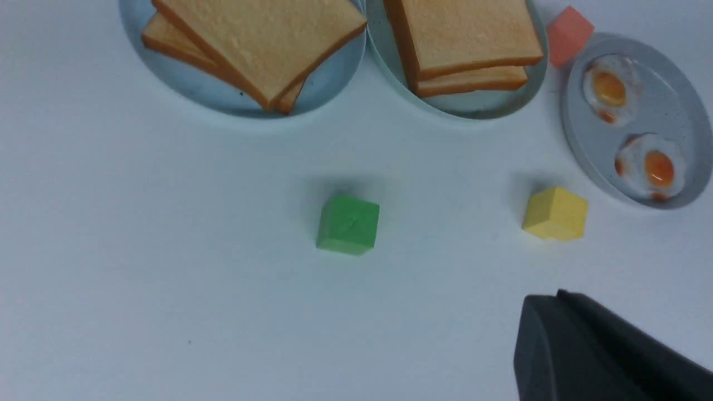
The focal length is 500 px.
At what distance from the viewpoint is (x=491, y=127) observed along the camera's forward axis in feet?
1.521

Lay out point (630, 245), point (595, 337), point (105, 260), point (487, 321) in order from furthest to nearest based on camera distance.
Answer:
point (630, 245) → point (487, 321) → point (105, 260) → point (595, 337)

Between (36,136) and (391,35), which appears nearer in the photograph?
(36,136)

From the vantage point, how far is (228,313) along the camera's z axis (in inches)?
13.12

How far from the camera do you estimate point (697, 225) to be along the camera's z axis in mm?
525

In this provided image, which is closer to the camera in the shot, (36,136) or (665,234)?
(36,136)

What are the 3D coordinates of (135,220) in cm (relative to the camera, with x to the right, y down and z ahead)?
(-14.6, 0.9, 33.1)

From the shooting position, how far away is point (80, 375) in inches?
11.58

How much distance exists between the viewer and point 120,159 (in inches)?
13.33

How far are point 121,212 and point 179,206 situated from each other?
0.036m

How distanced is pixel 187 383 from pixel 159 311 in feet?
0.158

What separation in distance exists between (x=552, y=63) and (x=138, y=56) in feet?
1.263

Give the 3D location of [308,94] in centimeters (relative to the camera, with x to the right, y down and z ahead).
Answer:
(-3.9, -8.8, 39.7)

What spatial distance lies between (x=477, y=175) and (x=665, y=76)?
11.69 inches

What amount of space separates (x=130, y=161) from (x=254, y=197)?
8.6 cm

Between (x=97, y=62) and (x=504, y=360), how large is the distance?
1.223 ft

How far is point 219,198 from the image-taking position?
35.4 centimetres

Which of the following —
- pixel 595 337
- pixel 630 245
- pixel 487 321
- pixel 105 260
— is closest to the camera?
pixel 595 337

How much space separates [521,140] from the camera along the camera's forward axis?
47.2 cm

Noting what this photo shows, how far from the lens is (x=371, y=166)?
15.97 inches

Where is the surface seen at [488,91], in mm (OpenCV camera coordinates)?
(121, -108, 471)

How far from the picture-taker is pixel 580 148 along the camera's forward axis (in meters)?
0.474
